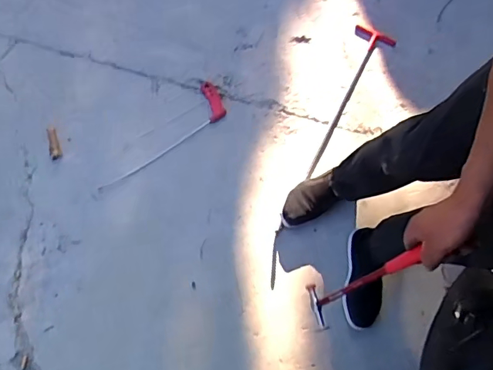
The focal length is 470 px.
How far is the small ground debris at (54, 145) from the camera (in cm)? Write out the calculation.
Endpoints: (49, 127), (57, 159)
Actual span ≈ 8.7 cm
Span in the image = sqrt((57 - 49)^2 + (159 - 127)^2) = 33 px
Distance = focal length * actual span / span in the image = 470 * 8.7 / 33 = 123.9 cm
